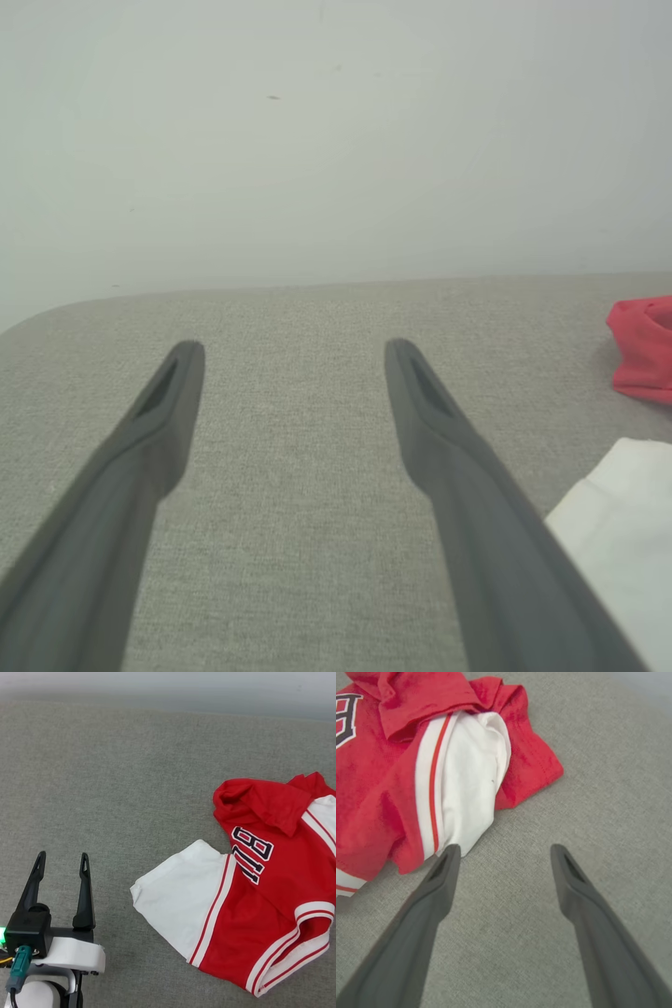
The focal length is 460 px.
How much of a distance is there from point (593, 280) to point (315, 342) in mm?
263

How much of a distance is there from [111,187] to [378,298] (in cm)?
40.8

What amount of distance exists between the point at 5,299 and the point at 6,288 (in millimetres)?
23

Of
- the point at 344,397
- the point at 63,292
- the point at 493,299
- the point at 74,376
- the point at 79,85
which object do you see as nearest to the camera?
the point at 344,397

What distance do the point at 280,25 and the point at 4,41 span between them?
0.331m

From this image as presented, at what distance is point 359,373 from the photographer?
12.17 inches

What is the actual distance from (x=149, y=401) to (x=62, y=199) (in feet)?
2.102

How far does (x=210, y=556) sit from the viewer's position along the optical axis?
0.682ft

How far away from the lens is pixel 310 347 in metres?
0.344

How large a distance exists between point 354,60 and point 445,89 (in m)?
0.106

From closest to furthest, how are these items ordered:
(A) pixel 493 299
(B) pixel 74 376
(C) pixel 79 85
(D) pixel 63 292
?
(B) pixel 74 376
(A) pixel 493 299
(C) pixel 79 85
(D) pixel 63 292

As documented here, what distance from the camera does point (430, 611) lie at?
184mm

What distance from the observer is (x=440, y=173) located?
548 mm

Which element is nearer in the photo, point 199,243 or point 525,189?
point 525,189

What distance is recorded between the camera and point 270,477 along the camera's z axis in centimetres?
24.2

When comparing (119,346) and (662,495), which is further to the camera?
(119,346)

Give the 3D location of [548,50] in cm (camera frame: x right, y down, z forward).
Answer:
(22.4, -30.2, 47.4)

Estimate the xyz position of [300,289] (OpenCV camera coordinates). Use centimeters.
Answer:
(-3.6, -4.7, 45.0)

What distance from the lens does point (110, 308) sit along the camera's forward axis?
1.474ft

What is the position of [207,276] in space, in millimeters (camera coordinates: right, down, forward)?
(-184, -86, 640)

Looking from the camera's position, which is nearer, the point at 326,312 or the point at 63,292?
the point at 326,312

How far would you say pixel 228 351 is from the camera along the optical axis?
0.349 m

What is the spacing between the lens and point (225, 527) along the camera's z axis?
0.220 m
